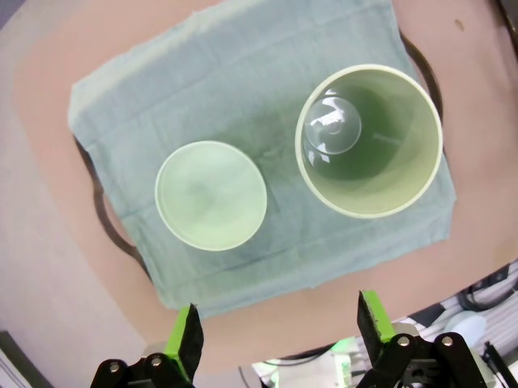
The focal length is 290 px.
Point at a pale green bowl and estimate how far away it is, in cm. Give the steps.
Position in the image: (211, 198)
Edges: (170, 155), (251, 235)
Size in the image = √((251 − 170)² + (235 − 155)²) = 114 px
Physical size ≈ 11.4 cm
Depth = focal length × physical size ÷ size in the image = 290 × 11.4 ÷ 114 = 29.0 cm
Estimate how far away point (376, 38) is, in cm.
25.2
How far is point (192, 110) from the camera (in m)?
0.301
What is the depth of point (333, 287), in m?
0.377
